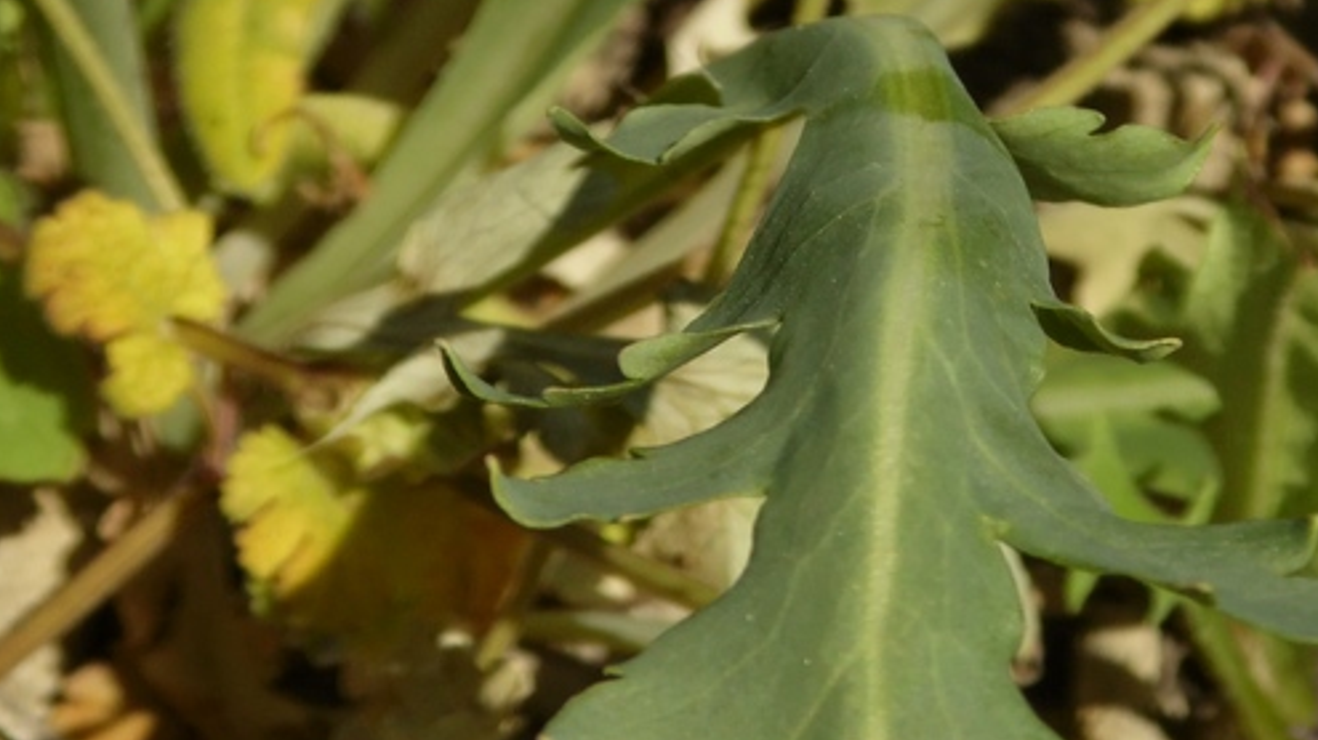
Query: Please work out how wide the dried leaf at column 126, row 291 is. Reply in plain English.
Result: 1.9 cm wide.
Query: i need the depth for the dried leaf at column 126, row 291
Reply in plain English.
Result: It's roughly 30.0 cm from the lens.
